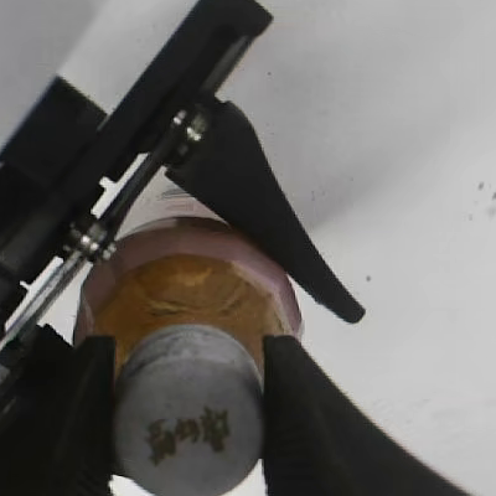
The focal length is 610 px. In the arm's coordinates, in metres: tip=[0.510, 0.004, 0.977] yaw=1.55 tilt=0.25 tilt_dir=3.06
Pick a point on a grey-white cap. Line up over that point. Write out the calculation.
Grey-white cap: at (190, 398)
Spot straight below the gripper: (191, 385)
Gap right in the image ≈ 0.000 m
Gap up in the image ≈ 0.004 m
Image right, in the arm's axes = (cos(yaw), sin(yaw)) = (cos(1.55), sin(1.55)) = (0.021, 1.000)
Image up, in the arm's axes = (-sin(yaw), cos(yaw)) = (-1.000, 0.021)
Move = gap right × image right + gap up × image up = 0.000 × (0.021, 1.000) + 0.004 × (-1.000, 0.021) = (-0.004, 0.000) m
New position = tip + move = (0.510, 0.004) + (-0.004, 0.000) = (0.506, 0.004) m
Distance to move = √((-0.004)² + 0.000²) = 0.004 m
Lined up already (within 0.02 m)? 0.004 < 0.02, so yes
